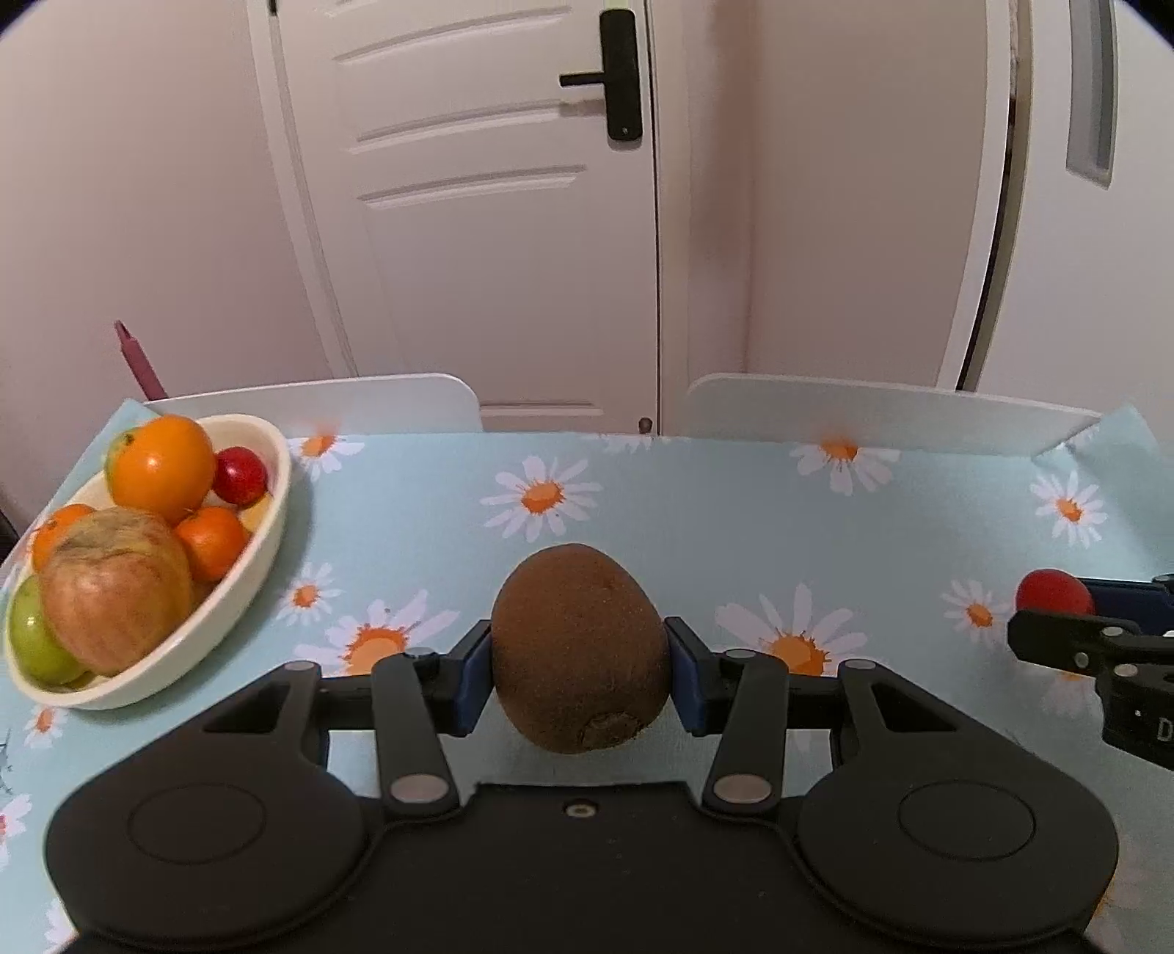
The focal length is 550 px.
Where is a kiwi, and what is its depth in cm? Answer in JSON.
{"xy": [580, 649], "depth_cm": 12.4}
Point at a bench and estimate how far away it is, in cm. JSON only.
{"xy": [696, 514], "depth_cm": 23.3}
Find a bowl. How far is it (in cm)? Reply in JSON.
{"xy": [250, 579], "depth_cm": 19.0}
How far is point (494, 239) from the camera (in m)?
1.027
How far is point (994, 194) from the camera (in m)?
0.208
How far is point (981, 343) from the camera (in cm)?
27.9
